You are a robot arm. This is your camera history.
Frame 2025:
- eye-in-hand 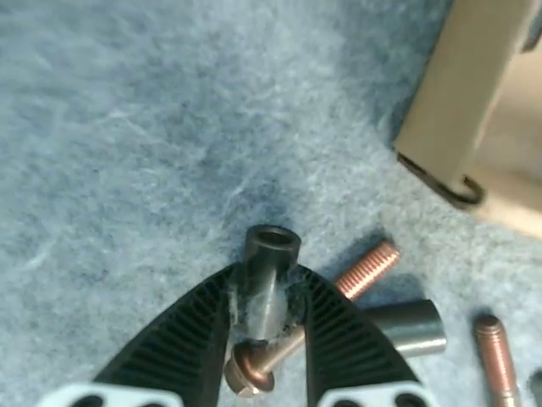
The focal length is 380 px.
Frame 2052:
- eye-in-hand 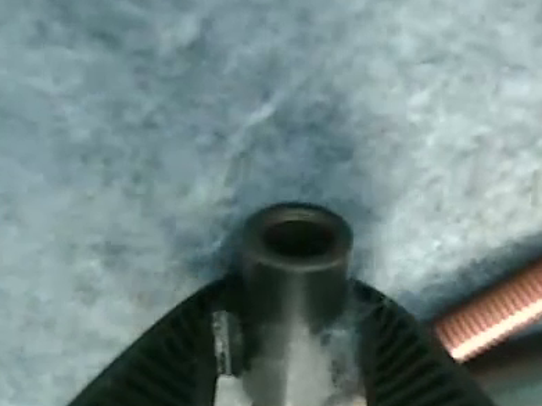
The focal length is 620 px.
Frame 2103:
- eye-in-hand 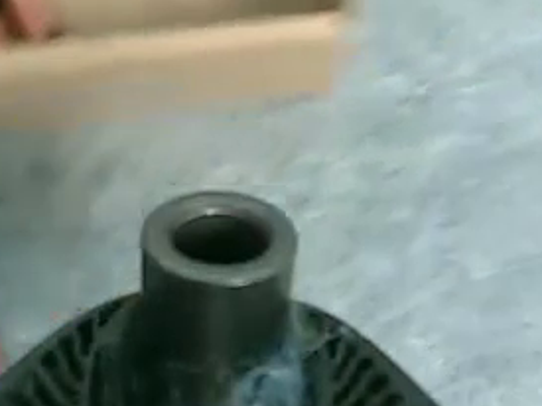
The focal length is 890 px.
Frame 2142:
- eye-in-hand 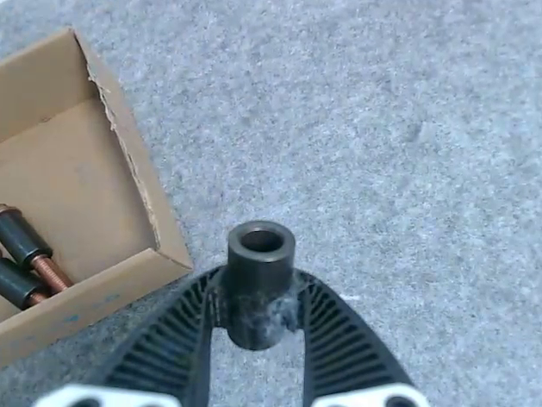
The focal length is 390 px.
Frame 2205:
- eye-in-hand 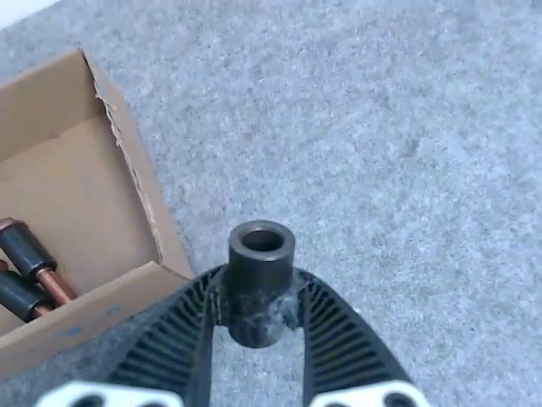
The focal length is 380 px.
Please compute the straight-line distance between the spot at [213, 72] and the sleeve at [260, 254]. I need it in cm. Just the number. 21
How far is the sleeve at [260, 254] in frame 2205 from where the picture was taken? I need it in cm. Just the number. 10
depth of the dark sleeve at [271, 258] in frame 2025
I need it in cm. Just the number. 10
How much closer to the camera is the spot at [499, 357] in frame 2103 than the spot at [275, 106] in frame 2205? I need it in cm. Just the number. 5
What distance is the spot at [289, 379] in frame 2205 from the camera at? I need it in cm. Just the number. 20
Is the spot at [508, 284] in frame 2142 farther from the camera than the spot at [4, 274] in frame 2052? Yes.
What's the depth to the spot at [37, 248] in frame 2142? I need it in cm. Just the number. 23
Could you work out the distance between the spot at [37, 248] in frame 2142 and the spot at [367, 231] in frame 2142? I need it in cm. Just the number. 19
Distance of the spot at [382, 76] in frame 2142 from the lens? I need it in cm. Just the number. 25
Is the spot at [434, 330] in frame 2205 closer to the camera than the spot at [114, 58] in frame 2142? Yes.
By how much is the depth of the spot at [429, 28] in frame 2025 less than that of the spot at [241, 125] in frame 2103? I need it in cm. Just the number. 13
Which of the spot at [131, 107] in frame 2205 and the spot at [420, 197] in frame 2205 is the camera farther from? spot at [131, 107] in frame 2205
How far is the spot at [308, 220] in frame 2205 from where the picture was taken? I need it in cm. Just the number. 23
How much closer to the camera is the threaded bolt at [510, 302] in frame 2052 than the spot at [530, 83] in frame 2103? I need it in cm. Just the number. 11
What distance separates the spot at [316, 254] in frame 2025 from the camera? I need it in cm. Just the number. 11
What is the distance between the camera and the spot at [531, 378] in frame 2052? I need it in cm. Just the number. 11
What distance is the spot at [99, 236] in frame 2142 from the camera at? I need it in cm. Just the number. 24
